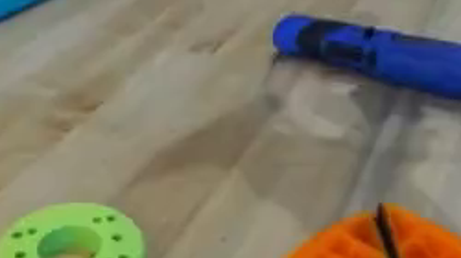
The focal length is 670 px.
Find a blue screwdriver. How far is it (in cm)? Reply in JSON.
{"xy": [437, 67], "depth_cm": 56.2}
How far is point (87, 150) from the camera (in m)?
0.51
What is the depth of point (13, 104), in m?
0.57
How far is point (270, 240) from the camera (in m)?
0.43
